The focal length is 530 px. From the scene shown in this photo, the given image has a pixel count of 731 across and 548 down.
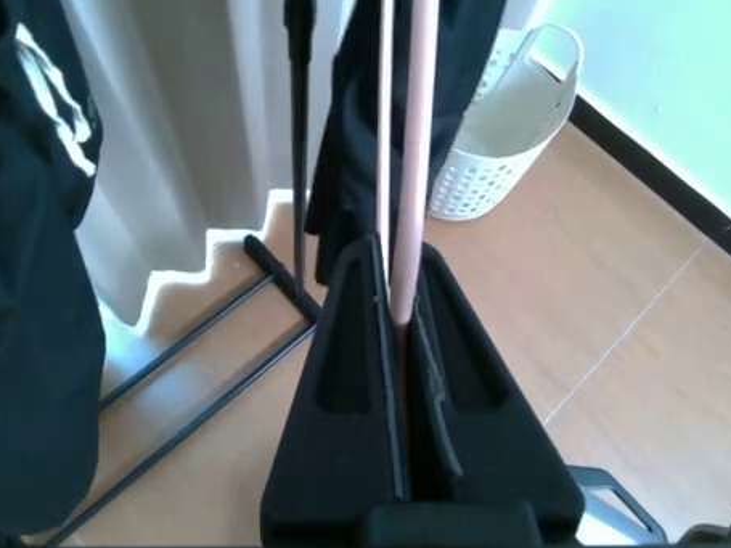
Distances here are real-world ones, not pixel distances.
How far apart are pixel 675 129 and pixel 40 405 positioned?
154.4cm

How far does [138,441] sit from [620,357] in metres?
1.160

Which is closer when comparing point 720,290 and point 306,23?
point 306,23

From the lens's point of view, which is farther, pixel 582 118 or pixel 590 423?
pixel 582 118

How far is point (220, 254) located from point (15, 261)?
34.72 inches

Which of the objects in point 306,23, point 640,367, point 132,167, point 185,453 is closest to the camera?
point 306,23

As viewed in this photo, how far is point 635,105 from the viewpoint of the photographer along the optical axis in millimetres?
1451

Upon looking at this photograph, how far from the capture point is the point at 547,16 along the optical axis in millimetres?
1490

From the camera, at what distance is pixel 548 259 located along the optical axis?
1.446 meters

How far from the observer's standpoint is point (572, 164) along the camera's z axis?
5.174ft

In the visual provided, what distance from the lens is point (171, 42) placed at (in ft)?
2.518

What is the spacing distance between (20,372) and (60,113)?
0.694ft

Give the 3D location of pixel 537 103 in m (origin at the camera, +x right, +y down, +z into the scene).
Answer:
(0.438, -0.437, 1.356)

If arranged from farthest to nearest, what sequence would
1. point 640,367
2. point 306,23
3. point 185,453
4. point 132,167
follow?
1. point 640,367
2. point 185,453
3. point 132,167
4. point 306,23

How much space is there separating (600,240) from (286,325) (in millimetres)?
905

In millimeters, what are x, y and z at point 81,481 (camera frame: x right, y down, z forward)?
(-270, 197, 486)

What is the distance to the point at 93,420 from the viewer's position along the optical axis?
0.524m

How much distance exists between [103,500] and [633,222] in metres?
1.507

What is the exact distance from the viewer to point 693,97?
1326 millimetres

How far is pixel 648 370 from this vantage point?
1330 millimetres

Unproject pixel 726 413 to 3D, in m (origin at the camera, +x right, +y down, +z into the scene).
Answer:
(0.882, 0.342, 1.297)

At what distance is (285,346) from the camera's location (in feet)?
3.965

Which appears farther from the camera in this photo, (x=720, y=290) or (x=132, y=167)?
(x=720, y=290)
